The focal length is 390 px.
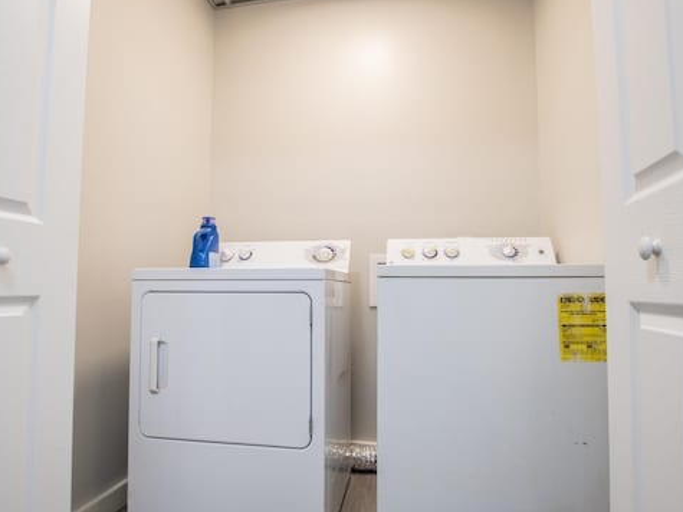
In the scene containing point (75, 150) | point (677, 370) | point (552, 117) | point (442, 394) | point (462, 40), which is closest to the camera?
point (677, 370)

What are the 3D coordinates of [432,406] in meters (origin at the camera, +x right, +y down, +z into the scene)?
(0.28, 0.47, 1.19)

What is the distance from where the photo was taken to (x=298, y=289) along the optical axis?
131 centimetres

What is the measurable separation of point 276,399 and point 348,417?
28.2 inches

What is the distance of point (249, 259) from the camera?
6.65ft

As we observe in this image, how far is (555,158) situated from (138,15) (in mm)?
2018

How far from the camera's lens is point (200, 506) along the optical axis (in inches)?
50.8

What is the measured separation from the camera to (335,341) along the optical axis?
1520mm

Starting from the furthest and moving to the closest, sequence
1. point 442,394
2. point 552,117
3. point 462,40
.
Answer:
point 462,40
point 552,117
point 442,394

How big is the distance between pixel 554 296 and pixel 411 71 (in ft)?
5.19

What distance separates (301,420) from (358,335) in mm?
867

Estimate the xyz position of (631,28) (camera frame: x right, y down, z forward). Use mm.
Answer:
(542, -424, 750)

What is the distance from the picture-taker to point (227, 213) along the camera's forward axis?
233 cm

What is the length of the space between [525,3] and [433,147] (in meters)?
0.89

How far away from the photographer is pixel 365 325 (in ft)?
6.88

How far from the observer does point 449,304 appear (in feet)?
3.97

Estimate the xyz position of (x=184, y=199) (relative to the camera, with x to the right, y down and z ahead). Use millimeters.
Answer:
(-858, -307, 2092)

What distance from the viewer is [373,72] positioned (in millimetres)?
2239

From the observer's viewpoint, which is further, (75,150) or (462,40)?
(462,40)

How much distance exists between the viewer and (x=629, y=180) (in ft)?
2.53

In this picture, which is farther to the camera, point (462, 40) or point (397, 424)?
point (462, 40)

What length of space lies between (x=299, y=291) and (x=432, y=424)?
0.59 m

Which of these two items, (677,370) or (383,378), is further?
(383,378)
